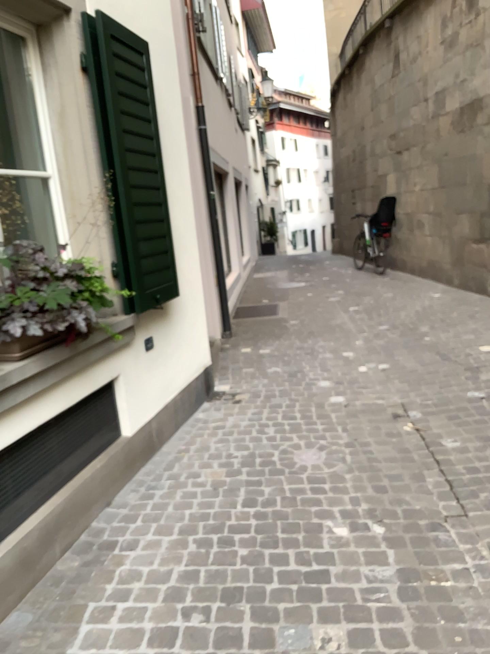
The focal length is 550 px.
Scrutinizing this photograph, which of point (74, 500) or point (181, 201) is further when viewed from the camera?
point (181, 201)

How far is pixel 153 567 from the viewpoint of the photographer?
2.28 m

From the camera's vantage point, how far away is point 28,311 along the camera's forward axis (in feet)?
7.03

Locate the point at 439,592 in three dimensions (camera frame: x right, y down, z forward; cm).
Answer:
(73, 101, 207)

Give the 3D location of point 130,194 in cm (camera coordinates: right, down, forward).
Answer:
(-62, -71, 297)

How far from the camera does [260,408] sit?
3.96m

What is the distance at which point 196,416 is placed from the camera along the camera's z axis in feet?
12.8

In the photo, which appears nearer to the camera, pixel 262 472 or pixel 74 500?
pixel 74 500

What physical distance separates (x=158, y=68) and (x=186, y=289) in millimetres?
1494

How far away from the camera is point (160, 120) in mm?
3689

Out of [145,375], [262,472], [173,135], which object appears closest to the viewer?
[262,472]

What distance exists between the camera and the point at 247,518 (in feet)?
8.50

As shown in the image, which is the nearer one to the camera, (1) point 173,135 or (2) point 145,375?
(2) point 145,375

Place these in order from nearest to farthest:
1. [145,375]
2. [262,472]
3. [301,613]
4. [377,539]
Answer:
[301,613] < [377,539] < [262,472] < [145,375]

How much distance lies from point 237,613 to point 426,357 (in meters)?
3.37

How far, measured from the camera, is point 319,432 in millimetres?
3516

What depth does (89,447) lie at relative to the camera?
2787 millimetres

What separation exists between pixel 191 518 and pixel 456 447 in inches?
62.8

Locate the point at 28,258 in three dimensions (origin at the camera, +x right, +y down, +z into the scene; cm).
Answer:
(-89, -27, 225)

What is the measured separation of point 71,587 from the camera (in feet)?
7.18

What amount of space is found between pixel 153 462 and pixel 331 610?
1493mm

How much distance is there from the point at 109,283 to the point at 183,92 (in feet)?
6.49

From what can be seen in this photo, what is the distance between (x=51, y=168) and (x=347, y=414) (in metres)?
2.41
